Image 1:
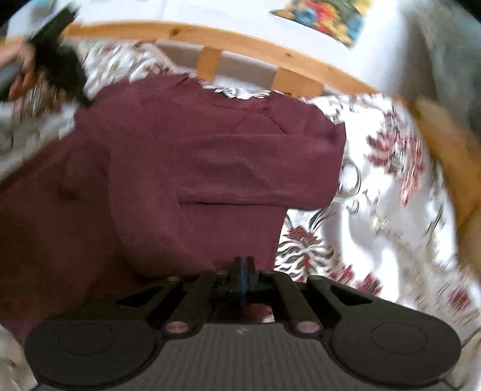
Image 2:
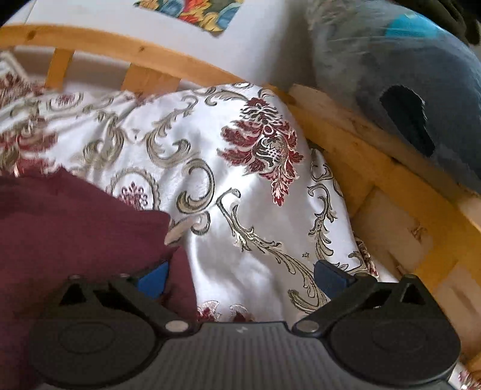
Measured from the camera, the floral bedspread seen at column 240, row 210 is 231 mm away.
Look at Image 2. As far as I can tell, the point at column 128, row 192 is 221 mm from the camera.
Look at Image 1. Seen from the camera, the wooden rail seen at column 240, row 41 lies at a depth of 417 mm.
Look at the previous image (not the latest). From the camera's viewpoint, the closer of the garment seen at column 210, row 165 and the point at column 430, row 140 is the garment seen at column 210, row 165.
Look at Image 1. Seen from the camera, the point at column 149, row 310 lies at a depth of 62 mm.
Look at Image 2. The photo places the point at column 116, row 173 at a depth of 222 mm.
